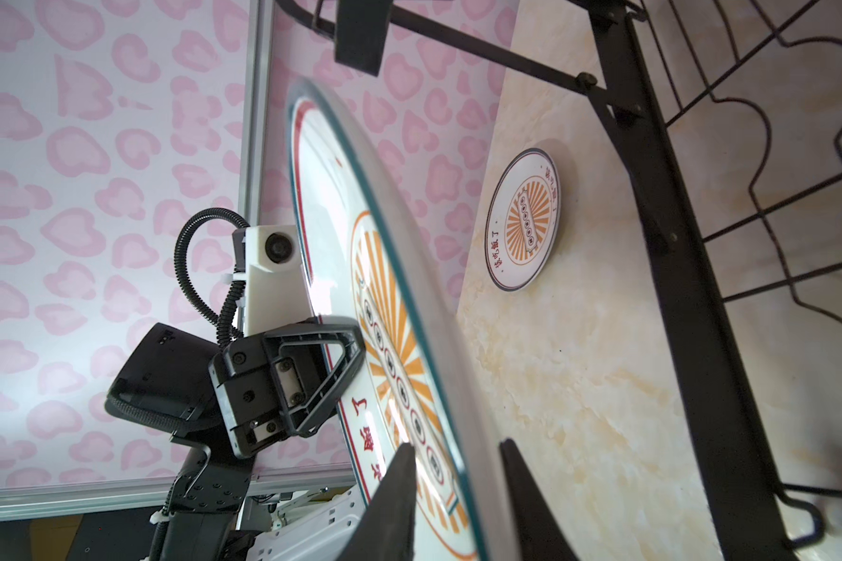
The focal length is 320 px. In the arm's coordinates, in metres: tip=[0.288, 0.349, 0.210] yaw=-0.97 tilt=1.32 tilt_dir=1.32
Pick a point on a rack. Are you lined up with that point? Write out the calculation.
Rack: at (745, 486)
Where the gripper would land if it went straight down: (824, 439)
Gap right in the picture ≈ -0.015 m
Gap up in the picture ≈ -0.019 m
Picture right, in the arm's axes = (cos(yaw), sin(yaw)) = (cos(-0.97), sin(-0.97)) = (0.565, -0.825)
Picture up, in the arm's axes = (-sin(yaw), cos(yaw)) = (0.825, 0.565)
Move = gap right × picture right + gap up × picture up = -0.015 × (0.565, -0.825) + (-0.019) × (0.825, 0.565) = (-0.024, 0.002) m
Target = tip + move = (0.288, 0.349) + (-0.024, 0.002) = (0.264, 0.351) m
Distance to move = √((-0.024)² + 0.002²) = 0.024 m
Lined up (within 0.02 m)? 0.024 ≥ 0.02, so no
